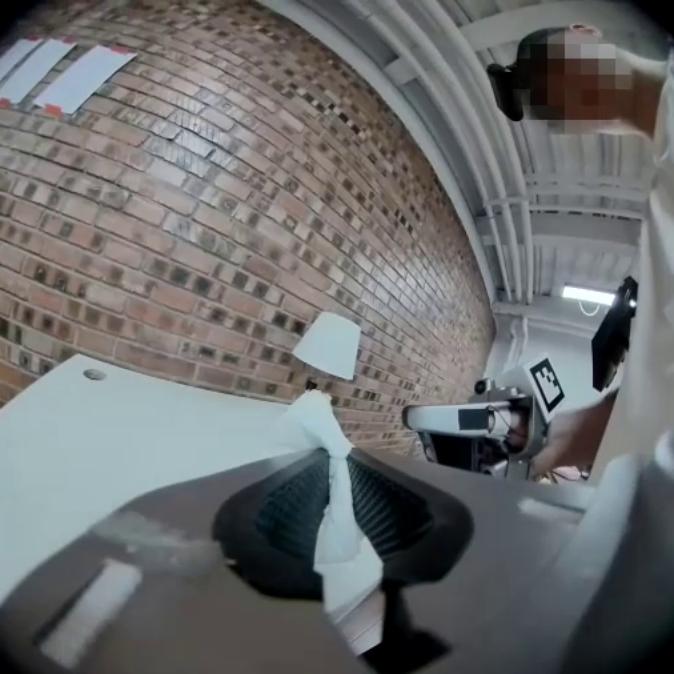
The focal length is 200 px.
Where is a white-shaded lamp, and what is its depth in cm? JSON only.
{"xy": [329, 344], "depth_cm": 59.2}
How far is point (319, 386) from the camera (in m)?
0.82
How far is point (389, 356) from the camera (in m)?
1.07
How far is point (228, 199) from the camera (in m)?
0.48
